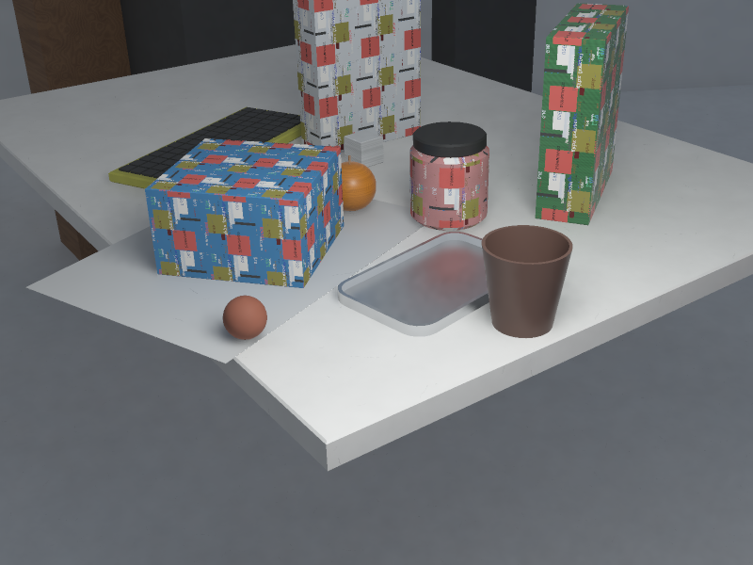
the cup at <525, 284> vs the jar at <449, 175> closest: The cup
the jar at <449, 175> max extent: 12 cm
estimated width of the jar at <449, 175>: 8 cm
